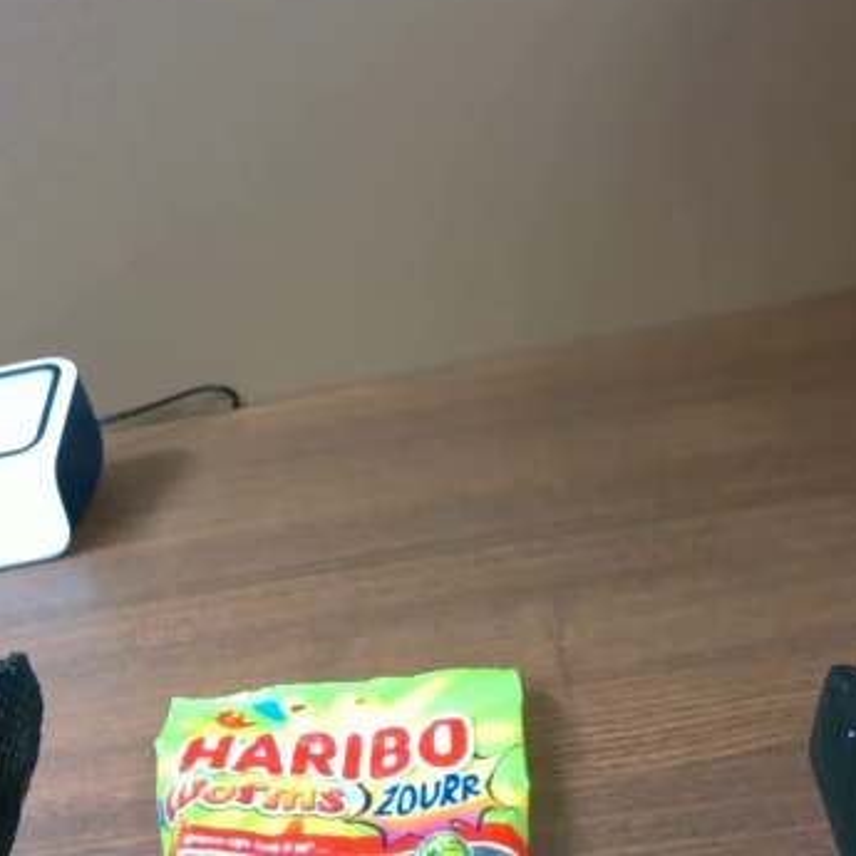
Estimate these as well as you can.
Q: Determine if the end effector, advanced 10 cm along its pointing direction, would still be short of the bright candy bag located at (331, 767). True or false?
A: true
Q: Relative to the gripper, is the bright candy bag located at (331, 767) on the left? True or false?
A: true
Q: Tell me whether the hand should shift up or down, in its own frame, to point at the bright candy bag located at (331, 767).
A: down
